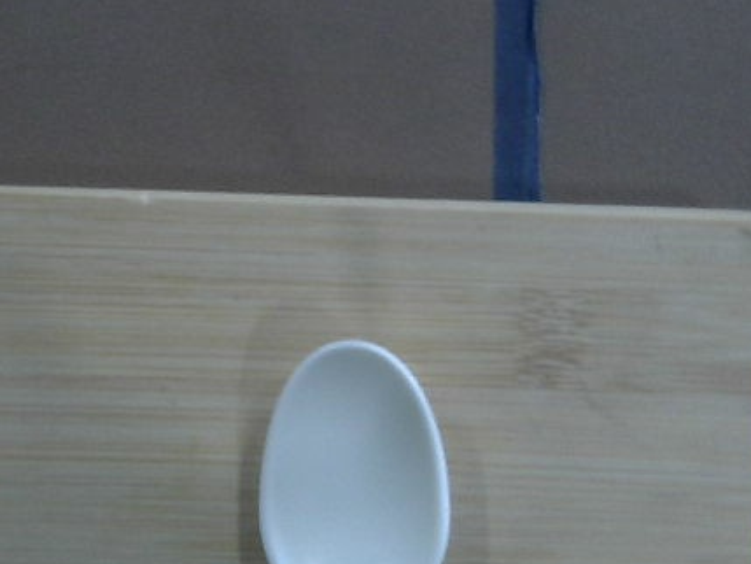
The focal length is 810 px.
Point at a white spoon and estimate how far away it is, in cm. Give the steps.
Location: (354, 484)
Endpoints: (261, 532), (447, 532)
Apparent span = 447 - 261 = 186 px
True span ≈ 3.3 cm
Depth = focal length * true span / apparent span = 810 * 3.3 / 186 = 14.4 cm
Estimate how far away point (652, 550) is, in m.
0.153
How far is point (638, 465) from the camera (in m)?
0.152
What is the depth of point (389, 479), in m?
0.145
